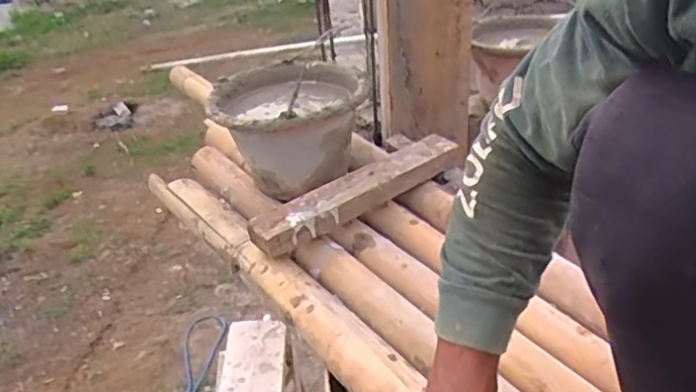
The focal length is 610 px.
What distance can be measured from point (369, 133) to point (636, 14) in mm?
1110

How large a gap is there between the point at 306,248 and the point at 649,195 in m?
0.666

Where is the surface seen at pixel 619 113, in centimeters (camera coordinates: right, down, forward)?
(11.7, -3.6, 26.1)

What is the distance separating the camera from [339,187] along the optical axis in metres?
0.888

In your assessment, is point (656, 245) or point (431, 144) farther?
point (431, 144)

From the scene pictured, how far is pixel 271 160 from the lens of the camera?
91.3 centimetres

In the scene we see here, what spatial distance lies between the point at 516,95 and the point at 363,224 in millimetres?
491

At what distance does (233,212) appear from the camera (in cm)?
96.9

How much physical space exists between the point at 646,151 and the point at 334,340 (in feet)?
1.698

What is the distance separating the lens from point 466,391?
0.435 m

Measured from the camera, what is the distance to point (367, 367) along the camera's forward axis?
0.654m

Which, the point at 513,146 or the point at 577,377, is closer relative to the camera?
the point at 513,146

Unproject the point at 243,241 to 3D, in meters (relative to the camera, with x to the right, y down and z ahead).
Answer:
(-0.153, 0.066, 0.891)

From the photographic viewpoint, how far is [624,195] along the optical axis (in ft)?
0.808

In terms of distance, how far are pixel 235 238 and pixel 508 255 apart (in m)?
0.542

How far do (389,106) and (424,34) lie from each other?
15.5 centimetres

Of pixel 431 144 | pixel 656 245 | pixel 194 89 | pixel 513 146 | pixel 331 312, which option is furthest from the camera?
pixel 194 89

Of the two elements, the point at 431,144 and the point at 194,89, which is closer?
the point at 431,144

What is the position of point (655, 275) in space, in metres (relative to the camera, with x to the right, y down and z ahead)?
(0.127, 0.033, 0.251)

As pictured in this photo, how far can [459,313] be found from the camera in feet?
1.477

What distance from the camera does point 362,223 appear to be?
899 millimetres

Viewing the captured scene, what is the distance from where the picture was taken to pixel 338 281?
2.704 ft

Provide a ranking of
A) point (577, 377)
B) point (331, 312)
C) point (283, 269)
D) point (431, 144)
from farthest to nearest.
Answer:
point (431, 144), point (283, 269), point (331, 312), point (577, 377)
